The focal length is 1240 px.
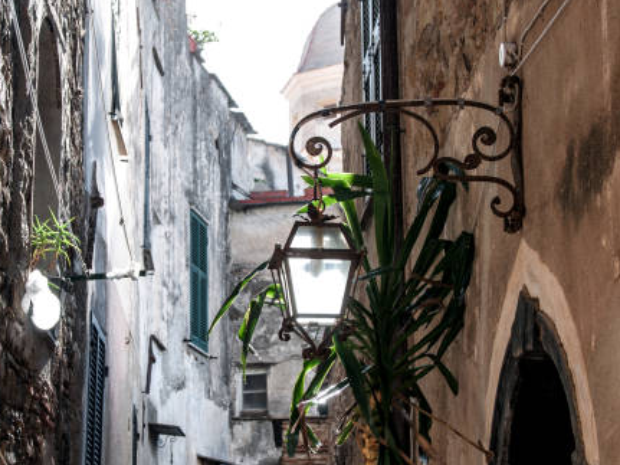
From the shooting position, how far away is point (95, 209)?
8907 millimetres

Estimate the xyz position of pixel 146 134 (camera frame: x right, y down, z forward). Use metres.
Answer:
(-1.83, -1.09, 13.86)

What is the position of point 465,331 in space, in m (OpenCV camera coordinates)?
(0.63, 0.40, 5.07)

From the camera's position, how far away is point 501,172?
14.7ft

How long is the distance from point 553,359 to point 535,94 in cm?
88

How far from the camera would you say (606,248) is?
3249 millimetres

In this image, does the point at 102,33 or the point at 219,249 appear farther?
the point at 219,249

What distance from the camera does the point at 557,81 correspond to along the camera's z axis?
378 cm

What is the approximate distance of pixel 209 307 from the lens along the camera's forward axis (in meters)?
17.9

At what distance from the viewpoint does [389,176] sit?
6.58 metres

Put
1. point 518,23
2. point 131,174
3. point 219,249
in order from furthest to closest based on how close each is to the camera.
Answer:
point 219,249, point 131,174, point 518,23

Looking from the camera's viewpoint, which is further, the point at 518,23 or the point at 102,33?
the point at 102,33

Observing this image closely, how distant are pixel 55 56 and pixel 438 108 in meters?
2.58

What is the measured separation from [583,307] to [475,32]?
6.52ft

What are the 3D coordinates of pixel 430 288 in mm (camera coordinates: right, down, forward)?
(505, 234, 5202)

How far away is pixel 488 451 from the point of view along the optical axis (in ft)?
14.4

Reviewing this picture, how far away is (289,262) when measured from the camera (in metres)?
4.80

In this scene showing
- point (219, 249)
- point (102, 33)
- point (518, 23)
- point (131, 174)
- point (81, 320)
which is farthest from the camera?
point (219, 249)

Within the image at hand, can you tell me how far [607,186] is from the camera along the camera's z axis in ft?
10.7

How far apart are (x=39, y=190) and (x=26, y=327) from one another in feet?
4.22

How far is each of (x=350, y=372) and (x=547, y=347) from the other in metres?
0.98

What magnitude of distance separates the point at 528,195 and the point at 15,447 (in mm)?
2920
